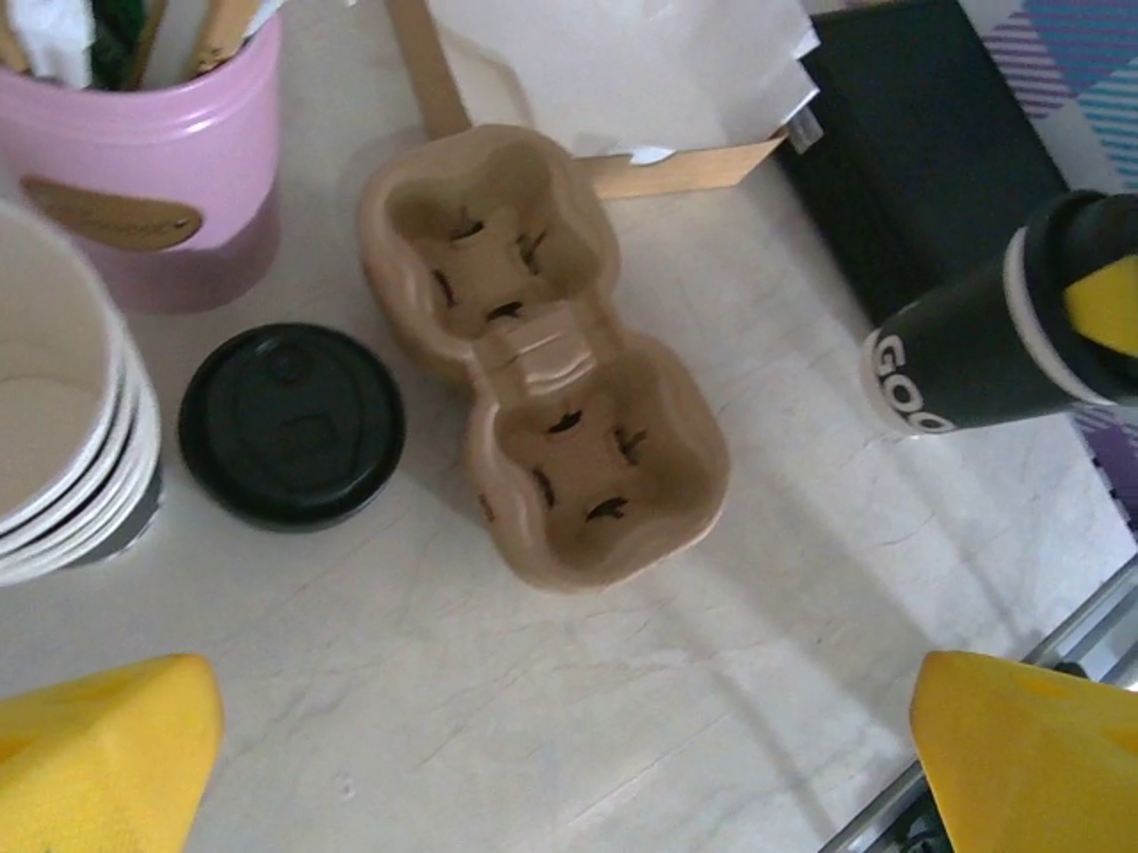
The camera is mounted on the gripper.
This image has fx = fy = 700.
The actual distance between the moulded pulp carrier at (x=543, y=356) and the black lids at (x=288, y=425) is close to 4.3 in.
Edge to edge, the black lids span 3.3 in.
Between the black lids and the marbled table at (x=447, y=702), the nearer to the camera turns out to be the black lids.
